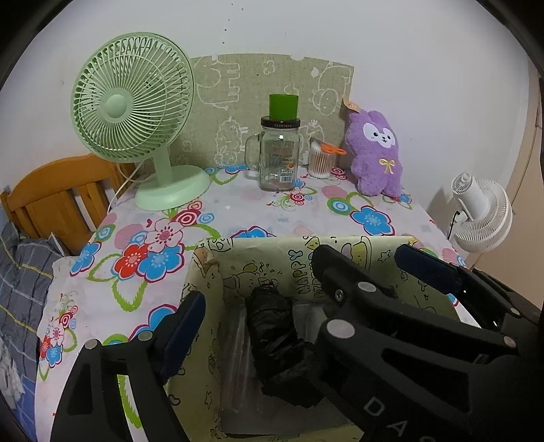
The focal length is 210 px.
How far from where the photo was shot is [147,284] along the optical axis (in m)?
0.23

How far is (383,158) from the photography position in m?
0.39

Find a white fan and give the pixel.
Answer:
(483, 214)

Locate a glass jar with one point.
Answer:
[277,160]

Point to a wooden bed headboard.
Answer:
[58,197]

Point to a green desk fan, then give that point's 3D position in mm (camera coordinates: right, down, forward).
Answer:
(136, 112), at (-187, -170, 201)

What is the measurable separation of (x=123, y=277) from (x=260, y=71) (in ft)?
1.57

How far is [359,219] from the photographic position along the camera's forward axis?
0.35m

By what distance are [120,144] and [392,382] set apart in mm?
367

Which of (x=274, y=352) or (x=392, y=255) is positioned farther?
(x=392, y=255)

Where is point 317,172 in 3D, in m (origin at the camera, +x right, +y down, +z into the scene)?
(0.099, -0.150, 0.461)

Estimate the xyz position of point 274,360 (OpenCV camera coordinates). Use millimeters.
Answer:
(0, 86, 129)

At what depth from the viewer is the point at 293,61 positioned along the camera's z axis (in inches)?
13.53

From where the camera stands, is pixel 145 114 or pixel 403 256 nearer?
pixel 403 256

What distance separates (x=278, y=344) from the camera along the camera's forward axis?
139 millimetres

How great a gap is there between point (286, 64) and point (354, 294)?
0.49 m

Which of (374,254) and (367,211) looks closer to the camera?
(374,254)

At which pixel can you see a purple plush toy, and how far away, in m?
(374,150), 0.388 m

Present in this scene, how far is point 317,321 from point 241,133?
442 mm

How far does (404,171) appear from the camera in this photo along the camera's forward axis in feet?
1.81

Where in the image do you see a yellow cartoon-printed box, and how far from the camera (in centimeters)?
(299, 252), 16.3 centimeters

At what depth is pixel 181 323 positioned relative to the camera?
0.265ft

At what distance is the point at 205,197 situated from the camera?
1.273ft
